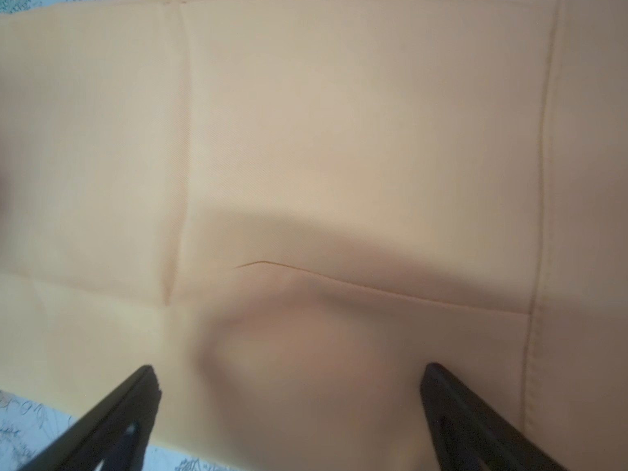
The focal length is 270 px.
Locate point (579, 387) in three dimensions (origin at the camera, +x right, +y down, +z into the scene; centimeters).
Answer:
(8.2, 4.4, 9.5)

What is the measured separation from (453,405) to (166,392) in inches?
4.62

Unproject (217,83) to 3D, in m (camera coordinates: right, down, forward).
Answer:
(-0.048, -0.071, 0.130)

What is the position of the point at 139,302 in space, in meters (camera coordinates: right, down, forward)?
(-0.082, 0.029, 0.123)

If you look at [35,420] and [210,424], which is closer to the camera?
[210,424]

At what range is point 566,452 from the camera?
0.312ft

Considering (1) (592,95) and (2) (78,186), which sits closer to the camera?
(1) (592,95)

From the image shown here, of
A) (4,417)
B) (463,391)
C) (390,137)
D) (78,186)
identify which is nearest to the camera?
(463,391)

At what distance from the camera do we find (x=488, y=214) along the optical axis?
0.104 meters

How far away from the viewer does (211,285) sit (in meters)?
0.118

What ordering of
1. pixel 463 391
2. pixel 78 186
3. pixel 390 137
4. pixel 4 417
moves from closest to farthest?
pixel 463 391 → pixel 390 137 → pixel 78 186 → pixel 4 417

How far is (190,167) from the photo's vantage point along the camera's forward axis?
125mm

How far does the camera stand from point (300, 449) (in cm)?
11.0

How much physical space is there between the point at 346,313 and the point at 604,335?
7.9 centimetres

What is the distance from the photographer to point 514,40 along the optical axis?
0.349 feet

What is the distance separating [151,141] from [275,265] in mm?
88

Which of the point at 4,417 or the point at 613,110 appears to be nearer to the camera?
the point at 613,110

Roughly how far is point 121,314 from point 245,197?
0.266 ft

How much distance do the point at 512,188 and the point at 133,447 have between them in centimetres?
14.6

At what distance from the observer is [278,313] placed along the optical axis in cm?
11.5

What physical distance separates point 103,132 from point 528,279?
0.203 meters

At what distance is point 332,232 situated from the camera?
0.115 meters

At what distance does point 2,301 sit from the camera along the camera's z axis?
156mm
